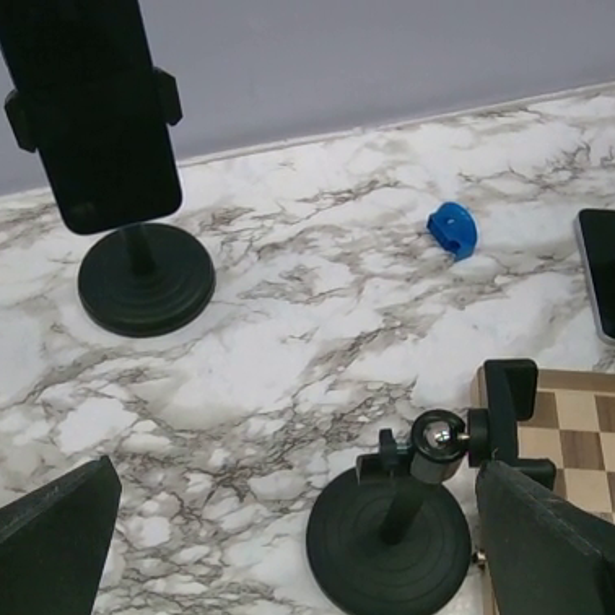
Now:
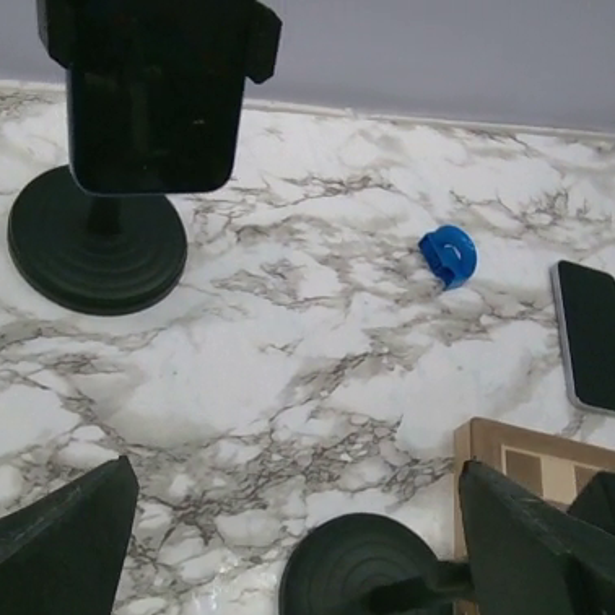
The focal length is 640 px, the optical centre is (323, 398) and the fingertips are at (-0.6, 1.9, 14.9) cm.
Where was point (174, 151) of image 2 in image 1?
[132, 190]
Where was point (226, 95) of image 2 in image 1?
[157, 140]
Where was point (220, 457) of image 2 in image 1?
[250, 432]
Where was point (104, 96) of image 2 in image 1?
[68, 164]
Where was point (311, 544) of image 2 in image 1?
[328, 492]
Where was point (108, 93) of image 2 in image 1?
[70, 161]
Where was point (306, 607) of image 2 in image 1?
[323, 546]
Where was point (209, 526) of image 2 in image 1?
[243, 487]
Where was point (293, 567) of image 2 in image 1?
[313, 514]
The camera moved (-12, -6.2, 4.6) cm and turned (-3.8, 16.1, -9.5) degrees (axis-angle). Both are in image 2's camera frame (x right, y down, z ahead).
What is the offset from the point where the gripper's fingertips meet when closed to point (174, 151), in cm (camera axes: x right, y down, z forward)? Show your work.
Match in image 1: (132, 190)
Lens distortion: small
With the camera's turn undone = (132, 190) rotated by (3.8, -16.1, 9.5) degrees = (-47, 61)
Parallax in x = -47 − 174 = -221 px
Pixels from centre = -47 − 323 = -370 px
Depth = (focal length × move right − pixels from centre × move ahead) / parallax = (640 × (-12) − (-370) × 4.6) / (-221) = (-7680 − (-1702)) / (-221) = -5978 / (-221) = 27.0 cm
Right of the camera = (x − centre x) × depth / focal length = (174 − 323) × 27.0 / 640 = -6.3 cm
Down from the camera = (y − centre y) × depth / focal length = (151 − 398) × 27.0 / 640 = -10.4 cm
Offset = (right, down, depth) − fingertips = (-6.3, -10.4, 27.0) − (-0.6, 1.9, 14.9) = (-5.7, -12.3, 12.1) cm
Is that point where the fingertips would close? no
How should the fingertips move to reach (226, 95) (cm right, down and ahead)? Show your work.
Match in image 1: (157, 140)
Lens distortion: small
With the camera's turn undone = (157, 140) rotated by (3.8, -16.1, 9.5) degrees = (-6, 11)
Parallax in x = -6 − 226 = -232 px
Pixels from centre = -6 − 323 = -329 px
Depth = (focal length × move right − pixels from centre × move ahead) / parallax = (640 × (-12) − (-329) × 4.6) / (-232) = (-7680 − (-1513.4)) / (-232) = -6166.6 / (-232) = 26.6 cm
Right of the camera = (x − centre x) × depth / focal length = (226 − 323) × 26.6 / 640 = -4.0 cm
Down from the camera = (y − centre y) × depth / focal length = (95 − 398) × 26.6 / 640 = -12.6 cm
Offset = (right, down, depth) − fingertips = (-4.0, -12.6, 26.6) − (-0.6, 1.9, 14.9) = (-3.4, -14.5, 11.7) cm
Is that point where the fingertips would close? no
